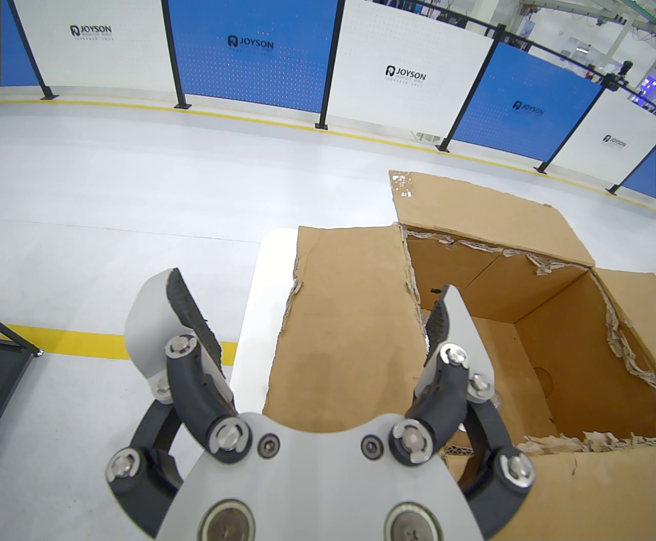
Question: Estimate how far from the lens the spot at [379, 113] is. Tell me briefly.
Answer: Approximately 8 ft.

Question: How far does the spot at [434, 66] sit from the spot at [79, 205]? Tell me briefly.
Answer: 10 ft or so.

Question: Is the spot at [259, 192] farther from the camera than the spot at [59, 381], or is it the other way around? Answer in a sentence.
Answer: The spot at [259, 192] is further.

Question: Of the spot at [79, 205] and the spot at [434, 66], which is a longer way from the camera? Answer in a sentence.
Answer: The spot at [434, 66] lies farther out.

Question: Given the spot at [127, 32] and the spot at [141, 185], return the one farther from the camera. Answer in a sentence.
Answer: That would be the spot at [127, 32].

